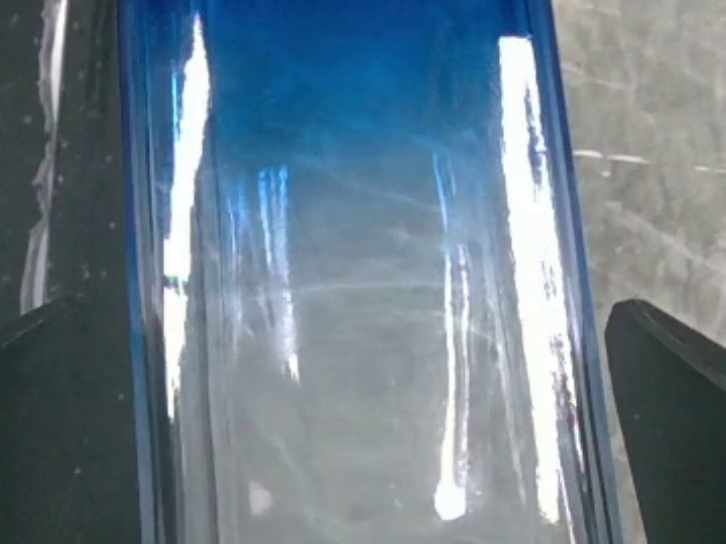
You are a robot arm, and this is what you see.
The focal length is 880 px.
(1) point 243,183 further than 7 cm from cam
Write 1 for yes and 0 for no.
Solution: 1
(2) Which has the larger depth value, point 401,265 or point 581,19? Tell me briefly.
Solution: That's point 581,19.
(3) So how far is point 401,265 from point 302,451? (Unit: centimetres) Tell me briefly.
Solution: About 3.2 cm.
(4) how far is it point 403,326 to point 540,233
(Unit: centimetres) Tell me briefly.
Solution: Around 2.5 cm.
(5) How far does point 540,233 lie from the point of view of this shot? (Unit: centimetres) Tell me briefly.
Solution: The camera is 13.0 cm from point 540,233.
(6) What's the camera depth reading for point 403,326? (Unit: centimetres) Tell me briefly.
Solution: Somewhere near 13.2 cm.
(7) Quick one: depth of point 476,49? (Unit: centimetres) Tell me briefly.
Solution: That's 12.9 cm.
